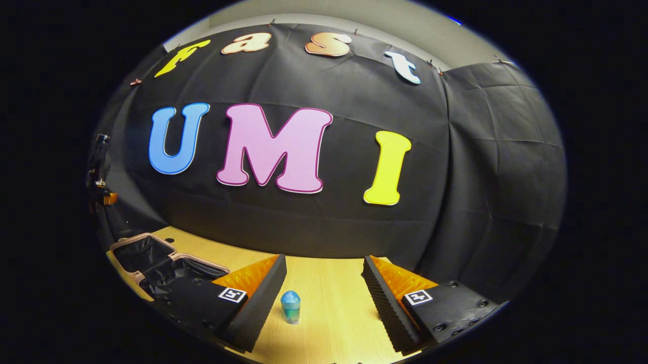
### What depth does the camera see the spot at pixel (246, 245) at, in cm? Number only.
57

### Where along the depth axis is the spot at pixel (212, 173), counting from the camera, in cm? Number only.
46

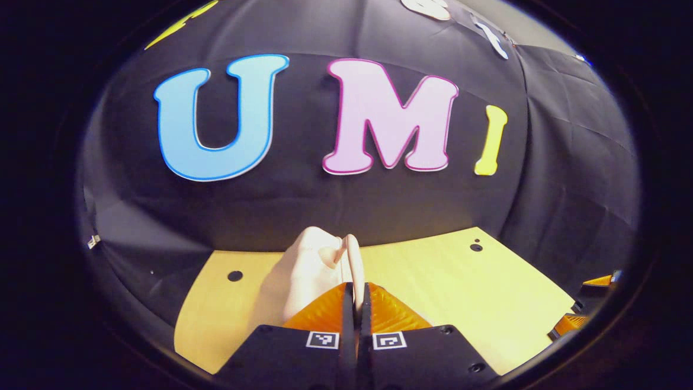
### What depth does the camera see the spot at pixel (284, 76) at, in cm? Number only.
33

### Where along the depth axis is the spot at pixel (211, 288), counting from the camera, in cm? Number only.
42

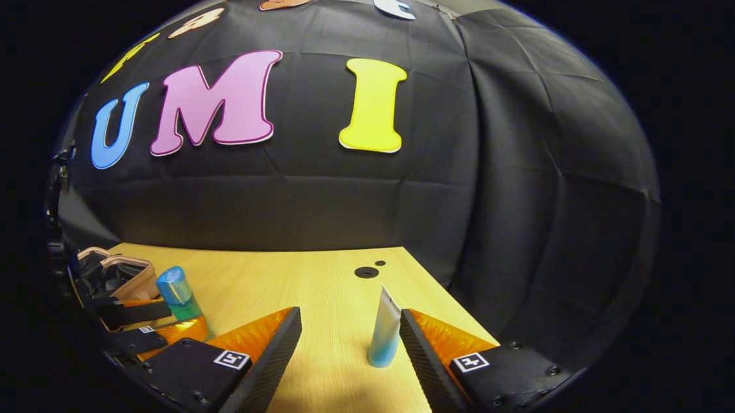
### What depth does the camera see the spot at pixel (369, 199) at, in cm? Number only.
54

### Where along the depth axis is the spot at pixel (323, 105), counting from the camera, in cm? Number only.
43

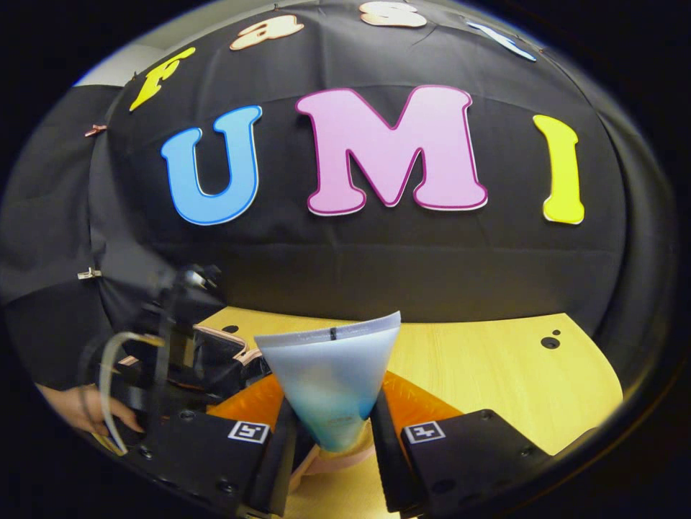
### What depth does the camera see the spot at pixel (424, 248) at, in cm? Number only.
46

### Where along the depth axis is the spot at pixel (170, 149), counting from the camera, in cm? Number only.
42

